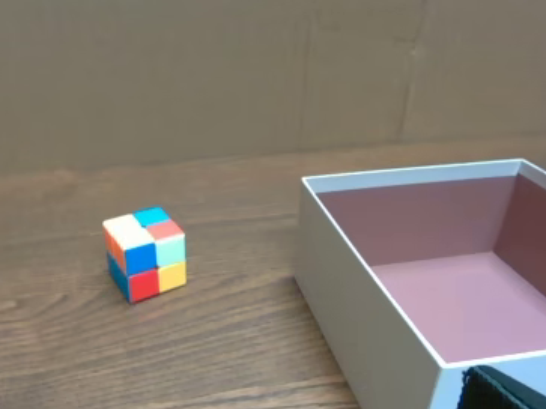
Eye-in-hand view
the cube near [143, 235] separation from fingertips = 0.282 m.
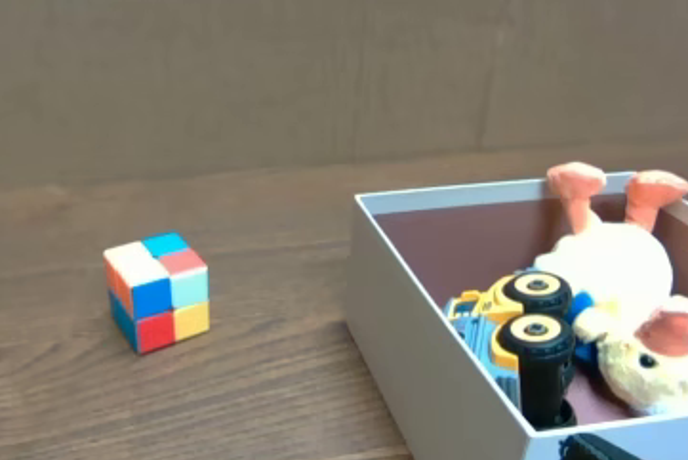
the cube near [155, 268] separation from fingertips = 0.282 m.
